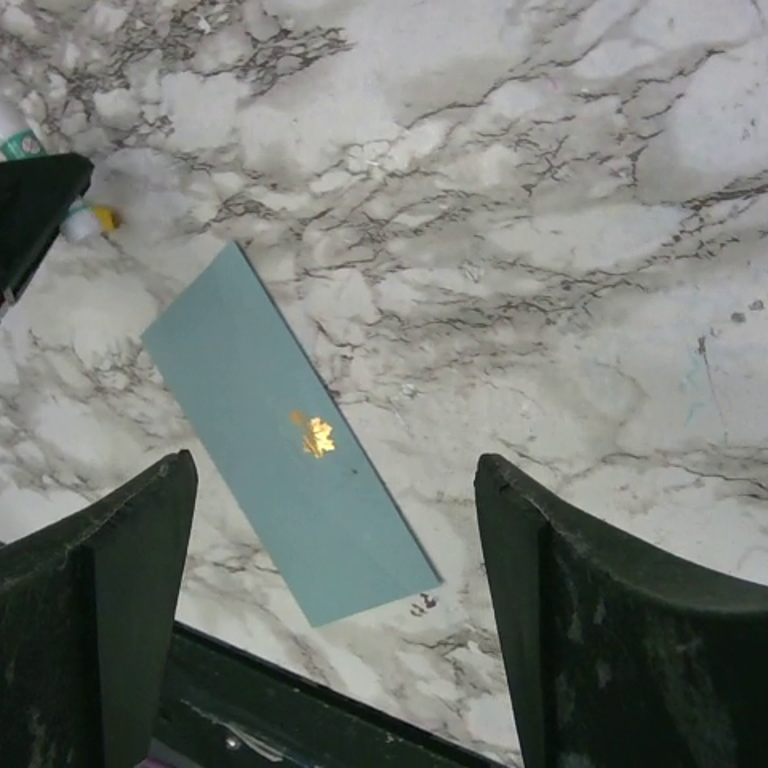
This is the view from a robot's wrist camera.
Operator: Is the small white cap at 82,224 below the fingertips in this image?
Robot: no
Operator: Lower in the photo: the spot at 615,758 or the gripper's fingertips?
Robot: the spot at 615,758
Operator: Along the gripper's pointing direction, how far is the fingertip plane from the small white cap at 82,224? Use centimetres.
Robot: about 20.1 centimetres
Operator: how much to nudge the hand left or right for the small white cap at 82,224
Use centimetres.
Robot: 14.0 centimetres left
